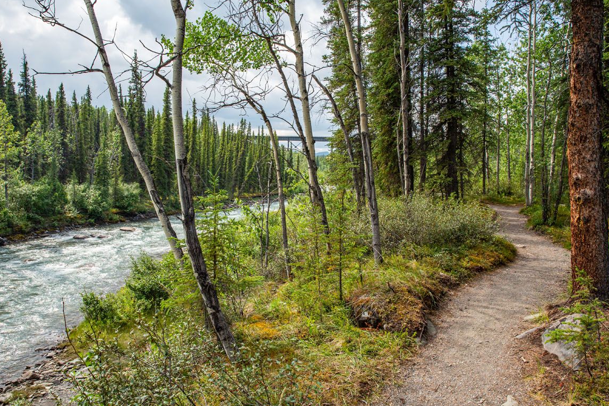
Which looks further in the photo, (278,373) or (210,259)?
(210,259)

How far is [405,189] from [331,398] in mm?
7576

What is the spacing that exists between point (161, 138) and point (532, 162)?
41882 mm

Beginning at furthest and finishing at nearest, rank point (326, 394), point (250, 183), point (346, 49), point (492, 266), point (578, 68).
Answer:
1. point (250, 183)
2. point (346, 49)
3. point (492, 266)
4. point (578, 68)
5. point (326, 394)

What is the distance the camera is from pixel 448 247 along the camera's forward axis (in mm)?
8254

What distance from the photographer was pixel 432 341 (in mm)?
4744

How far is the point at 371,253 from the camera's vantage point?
27.6 feet

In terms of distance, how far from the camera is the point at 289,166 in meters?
8.85

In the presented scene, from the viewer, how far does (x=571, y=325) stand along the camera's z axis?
308cm

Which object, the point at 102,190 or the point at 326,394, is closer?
the point at 326,394

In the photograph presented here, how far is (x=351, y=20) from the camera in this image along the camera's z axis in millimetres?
15393

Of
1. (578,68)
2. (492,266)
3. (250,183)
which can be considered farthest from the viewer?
(250,183)

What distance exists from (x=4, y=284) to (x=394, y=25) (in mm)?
19513

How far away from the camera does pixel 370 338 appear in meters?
4.59

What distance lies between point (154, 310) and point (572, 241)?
9317mm

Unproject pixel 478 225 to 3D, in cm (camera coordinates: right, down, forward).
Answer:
(486, 63, 900)

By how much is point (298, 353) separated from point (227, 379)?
150 cm

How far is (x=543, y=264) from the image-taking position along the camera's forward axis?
8146 millimetres

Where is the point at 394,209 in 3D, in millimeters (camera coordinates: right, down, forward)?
(2599, 207, 9353)

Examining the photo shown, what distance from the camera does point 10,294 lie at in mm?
12325

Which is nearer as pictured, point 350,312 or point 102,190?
point 350,312

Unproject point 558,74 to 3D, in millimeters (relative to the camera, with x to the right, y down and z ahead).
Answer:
(14005, -7076, 17994)

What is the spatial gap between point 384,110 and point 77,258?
706 inches
